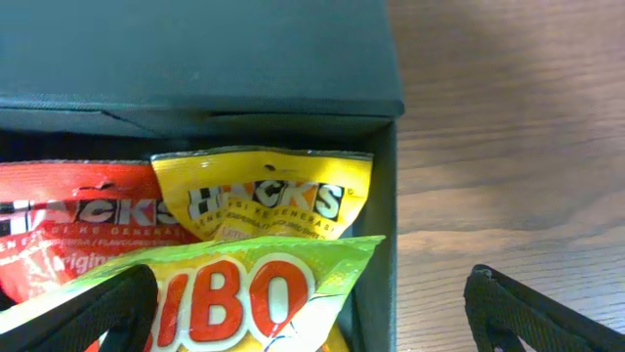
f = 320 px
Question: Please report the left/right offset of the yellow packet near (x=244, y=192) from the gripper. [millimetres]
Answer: 35 mm to the left, roughly.

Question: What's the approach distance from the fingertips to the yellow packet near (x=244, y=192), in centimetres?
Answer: That'd be 7.8 cm.

